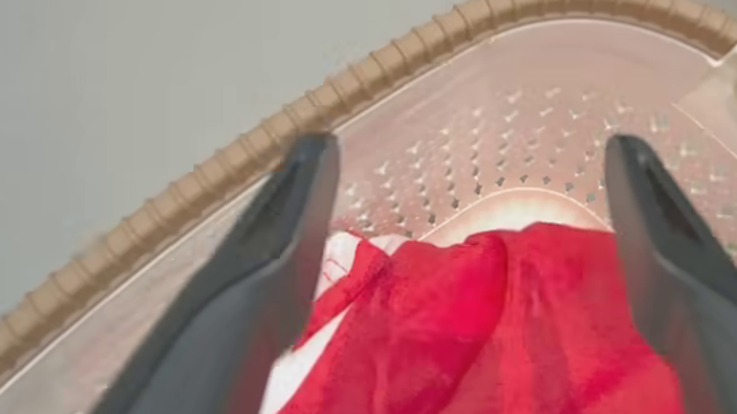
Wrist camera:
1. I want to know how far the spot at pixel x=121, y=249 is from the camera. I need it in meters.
0.165m
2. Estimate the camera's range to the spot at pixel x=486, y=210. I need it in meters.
0.255m
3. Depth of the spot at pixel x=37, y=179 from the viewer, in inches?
12.3in
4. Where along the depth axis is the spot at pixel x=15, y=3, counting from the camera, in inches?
13.0in
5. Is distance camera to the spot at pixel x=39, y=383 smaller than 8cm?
no
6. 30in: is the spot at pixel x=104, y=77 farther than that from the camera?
no
